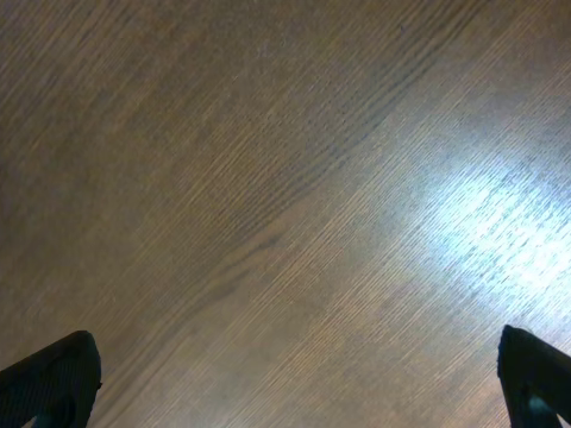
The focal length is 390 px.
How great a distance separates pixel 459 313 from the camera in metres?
0.31

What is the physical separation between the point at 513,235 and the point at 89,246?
320 millimetres

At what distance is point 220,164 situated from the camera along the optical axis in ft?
0.90

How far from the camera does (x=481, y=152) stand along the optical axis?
0.29m

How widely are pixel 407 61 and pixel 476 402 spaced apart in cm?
28.4

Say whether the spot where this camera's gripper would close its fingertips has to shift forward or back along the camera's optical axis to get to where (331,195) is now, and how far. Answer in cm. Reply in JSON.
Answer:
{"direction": "forward", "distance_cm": 18.8}

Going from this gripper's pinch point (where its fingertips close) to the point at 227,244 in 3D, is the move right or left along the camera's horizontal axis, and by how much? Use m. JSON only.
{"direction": "left", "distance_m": 0.042}

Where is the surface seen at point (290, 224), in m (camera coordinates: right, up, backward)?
(0.004, -0.007, -0.285)

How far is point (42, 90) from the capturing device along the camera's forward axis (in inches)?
10.02

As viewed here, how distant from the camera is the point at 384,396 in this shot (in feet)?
1.05

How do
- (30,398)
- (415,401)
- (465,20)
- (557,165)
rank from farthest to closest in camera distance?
(415,401) → (557,165) → (465,20) → (30,398)

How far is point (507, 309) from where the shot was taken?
31.2 cm

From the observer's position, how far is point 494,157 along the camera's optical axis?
288 millimetres

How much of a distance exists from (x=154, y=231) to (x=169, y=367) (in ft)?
0.36

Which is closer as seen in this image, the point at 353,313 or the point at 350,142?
the point at 350,142

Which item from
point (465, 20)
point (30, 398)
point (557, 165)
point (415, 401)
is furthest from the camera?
point (415, 401)

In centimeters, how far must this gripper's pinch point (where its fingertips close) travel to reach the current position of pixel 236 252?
19.4

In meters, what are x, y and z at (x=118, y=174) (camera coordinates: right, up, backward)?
(-0.117, 0.028, -0.269)

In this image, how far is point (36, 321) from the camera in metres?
0.28

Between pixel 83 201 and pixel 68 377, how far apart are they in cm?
21.6

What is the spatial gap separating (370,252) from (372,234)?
0.55 inches

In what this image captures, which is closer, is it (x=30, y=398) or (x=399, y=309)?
(x=30, y=398)

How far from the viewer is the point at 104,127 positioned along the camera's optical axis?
0.26 metres

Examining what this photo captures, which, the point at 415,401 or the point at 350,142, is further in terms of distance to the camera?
the point at 415,401

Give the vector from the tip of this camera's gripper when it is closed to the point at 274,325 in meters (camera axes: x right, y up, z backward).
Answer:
(-0.008, -0.052, -0.204)

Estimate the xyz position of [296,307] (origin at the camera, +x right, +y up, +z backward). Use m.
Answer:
(0.009, -0.072, -0.298)

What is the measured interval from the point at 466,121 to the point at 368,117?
0.242 ft
